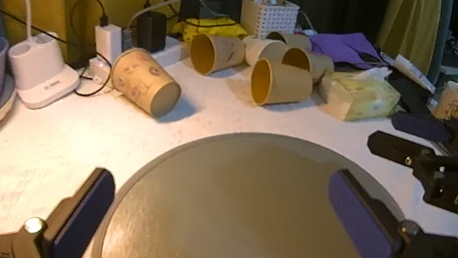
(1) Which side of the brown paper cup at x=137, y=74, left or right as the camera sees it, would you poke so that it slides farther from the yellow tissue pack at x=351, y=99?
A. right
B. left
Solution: A
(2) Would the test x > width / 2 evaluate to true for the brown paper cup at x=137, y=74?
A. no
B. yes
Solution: A
